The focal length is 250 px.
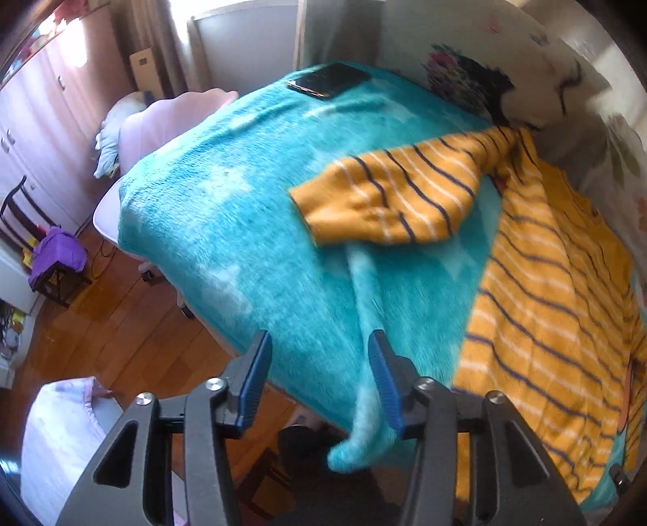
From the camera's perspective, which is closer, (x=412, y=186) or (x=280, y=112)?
(x=412, y=186)

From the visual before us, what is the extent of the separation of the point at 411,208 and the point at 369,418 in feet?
0.55

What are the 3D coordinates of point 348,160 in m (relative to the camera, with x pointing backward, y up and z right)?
(-0.211, 0.100, 0.025)

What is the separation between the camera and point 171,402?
0.07 m

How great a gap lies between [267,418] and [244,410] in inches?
33.26

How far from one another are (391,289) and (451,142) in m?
0.19

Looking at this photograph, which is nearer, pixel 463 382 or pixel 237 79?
pixel 463 382

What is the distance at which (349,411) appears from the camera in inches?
6.01

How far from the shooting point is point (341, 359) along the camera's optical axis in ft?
0.52

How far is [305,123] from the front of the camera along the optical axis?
0.877 feet

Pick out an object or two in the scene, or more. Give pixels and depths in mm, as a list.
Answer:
- dark phone (330,79): 322 mm
- pink chair (170,117): 658 mm
- teal fleece blanket (242,211): 207 mm

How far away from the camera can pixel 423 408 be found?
2.55 inches

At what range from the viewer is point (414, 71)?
1.033 ft

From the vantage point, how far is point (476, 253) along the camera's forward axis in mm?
197

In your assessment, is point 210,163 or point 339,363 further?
point 210,163

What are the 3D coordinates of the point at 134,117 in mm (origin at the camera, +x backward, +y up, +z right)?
(-589, 562, -686)

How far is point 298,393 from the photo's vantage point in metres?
0.17

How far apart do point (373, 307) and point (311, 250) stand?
67mm
